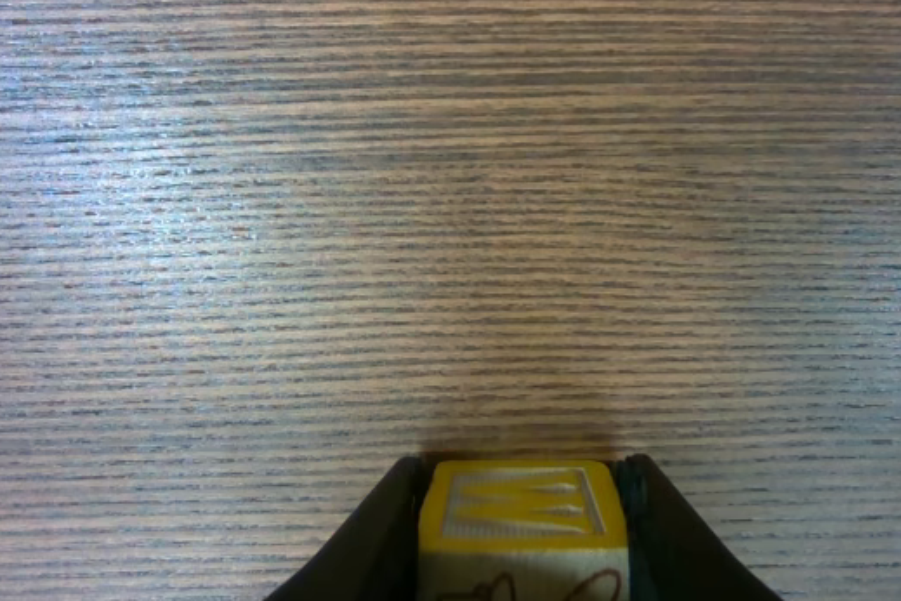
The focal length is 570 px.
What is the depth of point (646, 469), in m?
0.09
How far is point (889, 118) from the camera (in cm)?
9.7
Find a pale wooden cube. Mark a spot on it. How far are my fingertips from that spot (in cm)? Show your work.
Where the fingertips would meet: at (521, 489), depth ≈ 9.5 cm
Pale wooden cube: at (523, 523), depth ≈ 7.8 cm
Ahead = object depth - fingertip depth = 7.8 - 9.5 = -1.7 cm
Right of the fingertips ≈ 0.1 cm
Down from the fingertips ≈ -0.1 cm
Distance = √(ahead² + right² + down²) = √((-1.7)² + 0.1² + (-0.1)²) = 1.7 cm
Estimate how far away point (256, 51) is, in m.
0.09
